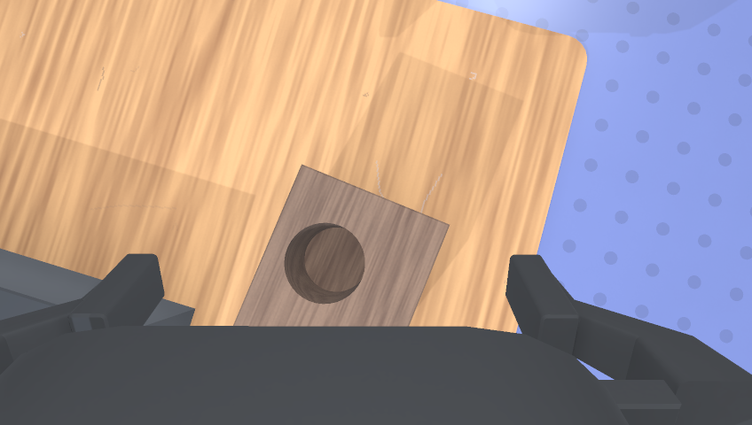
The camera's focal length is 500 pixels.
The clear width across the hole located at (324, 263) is 27mm.
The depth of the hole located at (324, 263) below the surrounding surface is 44mm.
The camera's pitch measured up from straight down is 4°.
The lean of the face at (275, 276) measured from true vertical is 90°.
